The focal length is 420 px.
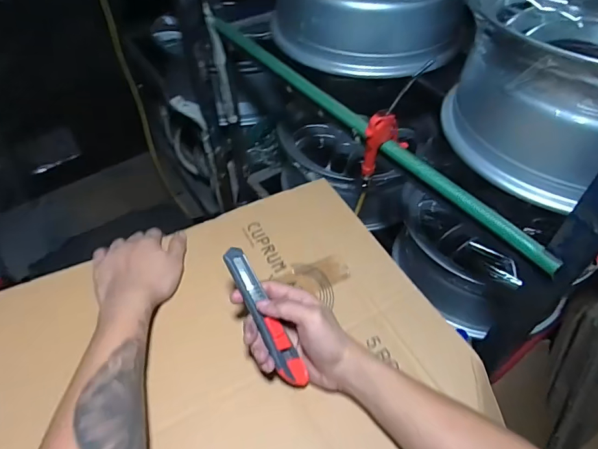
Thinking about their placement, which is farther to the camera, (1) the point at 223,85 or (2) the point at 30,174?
(2) the point at 30,174

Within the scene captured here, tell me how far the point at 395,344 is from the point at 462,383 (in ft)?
0.281

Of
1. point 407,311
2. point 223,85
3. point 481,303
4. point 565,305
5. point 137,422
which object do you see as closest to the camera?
point 137,422

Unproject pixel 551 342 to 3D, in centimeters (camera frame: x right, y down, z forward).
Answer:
(66.6, 31.0, 105.4)

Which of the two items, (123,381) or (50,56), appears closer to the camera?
(123,381)

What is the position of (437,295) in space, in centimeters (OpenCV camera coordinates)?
(34.0, 17.2, 99.4)

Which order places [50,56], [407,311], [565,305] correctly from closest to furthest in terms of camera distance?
[407,311] → [565,305] → [50,56]

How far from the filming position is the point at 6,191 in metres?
2.243

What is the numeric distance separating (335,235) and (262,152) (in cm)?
88.9

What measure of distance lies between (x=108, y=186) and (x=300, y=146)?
125.0 centimetres

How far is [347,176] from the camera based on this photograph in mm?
1138

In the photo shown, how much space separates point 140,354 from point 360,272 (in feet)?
0.912

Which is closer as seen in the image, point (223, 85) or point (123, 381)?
point (123, 381)

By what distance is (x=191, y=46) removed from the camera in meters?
1.204

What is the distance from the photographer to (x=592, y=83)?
0.461 m

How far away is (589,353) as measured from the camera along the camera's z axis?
0.952m

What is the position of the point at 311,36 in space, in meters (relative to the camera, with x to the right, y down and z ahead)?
(0.031, -0.397, 0.882)

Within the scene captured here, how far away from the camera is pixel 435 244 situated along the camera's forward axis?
969mm

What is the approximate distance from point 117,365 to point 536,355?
108.8 centimetres

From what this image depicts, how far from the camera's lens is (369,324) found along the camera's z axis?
521mm

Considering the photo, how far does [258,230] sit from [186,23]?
2.701 feet

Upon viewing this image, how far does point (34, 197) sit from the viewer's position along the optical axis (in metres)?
2.371

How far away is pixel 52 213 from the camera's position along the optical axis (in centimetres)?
242.5
